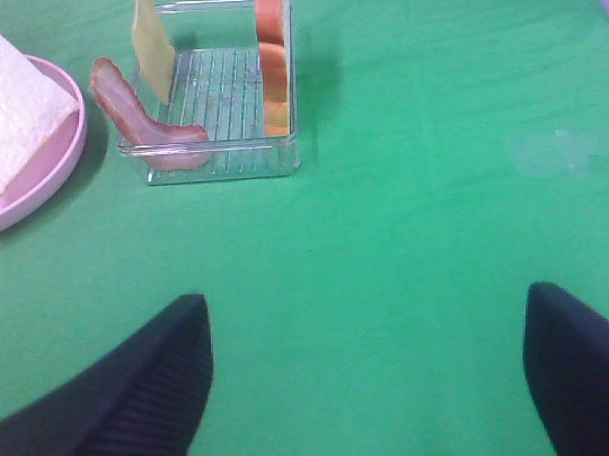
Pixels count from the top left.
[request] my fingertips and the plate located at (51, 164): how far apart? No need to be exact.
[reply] about 43 centimeters
